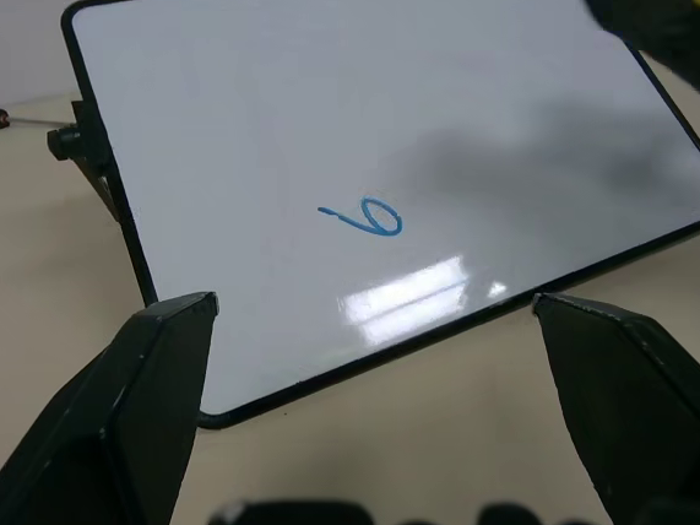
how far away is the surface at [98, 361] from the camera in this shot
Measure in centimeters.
About 6.6 centimeters

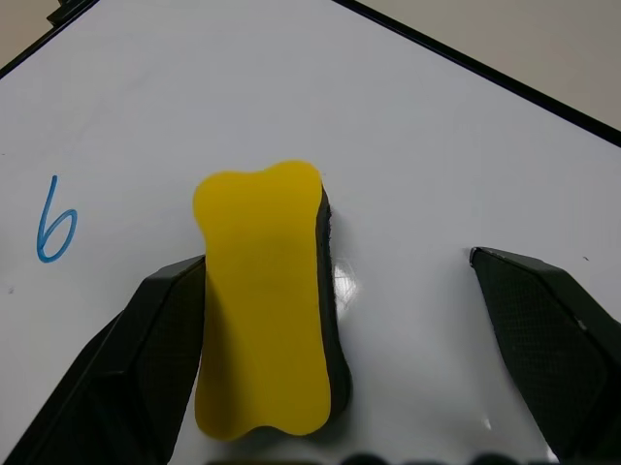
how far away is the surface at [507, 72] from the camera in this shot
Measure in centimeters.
About 13.2 centimeters

